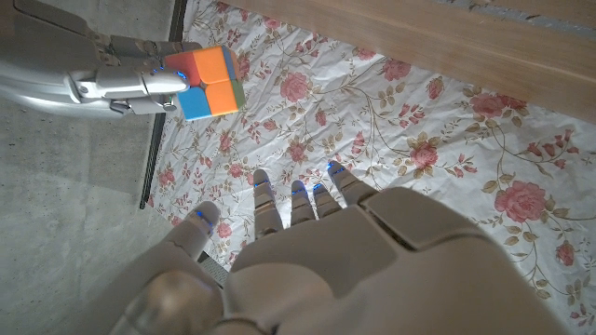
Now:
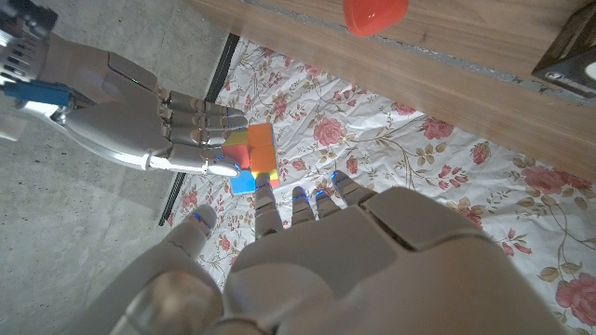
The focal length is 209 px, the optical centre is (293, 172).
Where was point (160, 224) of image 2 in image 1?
[141, 208]
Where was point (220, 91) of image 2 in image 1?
hidden
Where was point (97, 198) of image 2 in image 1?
[64, 189]
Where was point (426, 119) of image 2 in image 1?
[385, 61]
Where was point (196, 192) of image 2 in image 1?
[171, 169]
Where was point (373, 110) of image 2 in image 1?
[336, 58]
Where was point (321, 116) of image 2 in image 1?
[286, 72]
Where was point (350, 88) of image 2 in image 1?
[311, 38]
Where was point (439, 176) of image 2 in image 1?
[399, 115]
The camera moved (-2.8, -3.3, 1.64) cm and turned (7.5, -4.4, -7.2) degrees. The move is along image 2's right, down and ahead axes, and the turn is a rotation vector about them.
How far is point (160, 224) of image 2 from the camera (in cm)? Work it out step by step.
Same point in image 1: (141, 208)
Lens distortion: small
Corrected for the turn = (141, 208) rotated by (-7.5, 4.4, 7.2) degrees = (156, 216)
Parallax in y = 216 - 224 = -8 px, too small to triangulate
Depth by eye ≈ 109.0 cm
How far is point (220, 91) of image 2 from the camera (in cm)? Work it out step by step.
Same point in image 1: hidden, so can't triangulate
Depth by eye ≈ 84.3 cm
